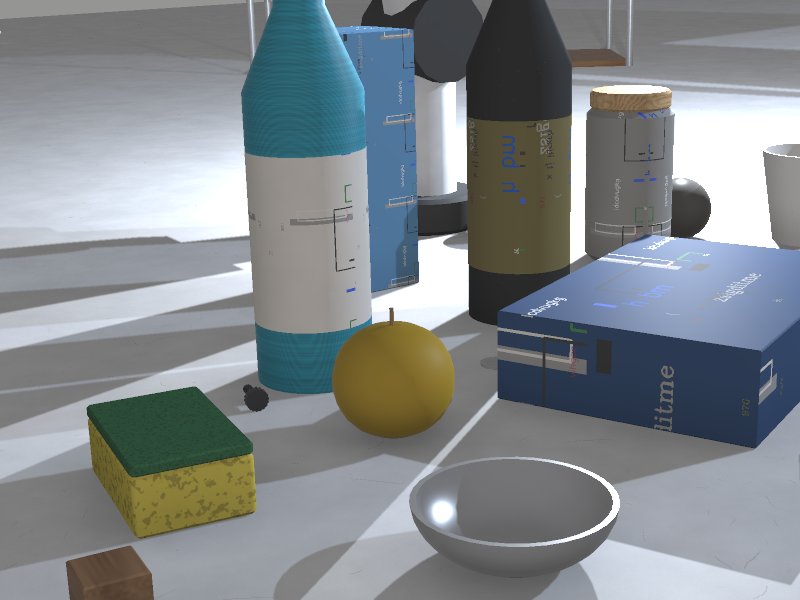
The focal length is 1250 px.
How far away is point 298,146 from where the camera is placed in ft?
2.448

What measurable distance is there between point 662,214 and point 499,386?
0.360 m

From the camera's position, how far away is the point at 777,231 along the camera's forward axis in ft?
3.726

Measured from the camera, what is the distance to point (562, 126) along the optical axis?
0.886m

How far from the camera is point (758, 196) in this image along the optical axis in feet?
4.400

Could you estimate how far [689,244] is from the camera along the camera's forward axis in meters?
0.905

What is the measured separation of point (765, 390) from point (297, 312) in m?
0.281

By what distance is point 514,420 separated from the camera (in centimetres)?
73.7

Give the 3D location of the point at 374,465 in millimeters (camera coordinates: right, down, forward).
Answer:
(-14, 90, 679)

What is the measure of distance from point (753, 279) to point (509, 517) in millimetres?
296

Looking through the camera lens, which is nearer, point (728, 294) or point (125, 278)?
point (728, 294)

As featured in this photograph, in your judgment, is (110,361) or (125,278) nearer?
(110,361)

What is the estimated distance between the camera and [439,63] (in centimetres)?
116.5

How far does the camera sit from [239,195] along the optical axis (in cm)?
142.2

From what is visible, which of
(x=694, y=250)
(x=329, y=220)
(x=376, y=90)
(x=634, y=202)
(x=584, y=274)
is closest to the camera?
(x=329, y=220)

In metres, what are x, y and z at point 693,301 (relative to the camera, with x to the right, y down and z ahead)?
(0.179, 0.001, 0.765)

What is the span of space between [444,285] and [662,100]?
0.238 m
